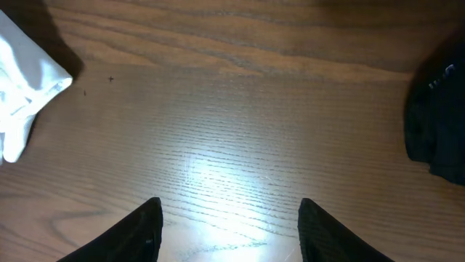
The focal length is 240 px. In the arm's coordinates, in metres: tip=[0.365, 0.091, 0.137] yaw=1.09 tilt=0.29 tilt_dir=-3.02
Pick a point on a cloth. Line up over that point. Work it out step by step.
Cloth: at (34, 78)
Where the gripper would land: (255, 137)
Error right in the image ≈ -0.224 m
Error up in the image ≈ 0.057 m
Image right, in the arm's axes = (cos(yaw), sin(yaw)) = (cos(1.09), sin(1.09)) = (0.462, 0.887)
Image up, in the arm's axes = (-sin(yaw), cos(yaw)) = (-0.887, 0.462)
Move = error right × image right + error up × image up = -0.224 × (0.462, 0.887) + 0.057 × (-0.887, 0.462) = (-0.154, -0.172) m
Target = tip + move = (0.365, 0.091) + (-0.154, -0.172) = (0.211, -0.081) m
Length of the move = √((-0.154)² + (-0.172)²) = 0.231 m
Lined up before the move (within 0.02 m)? 0.231 ≥ 0.02, so no
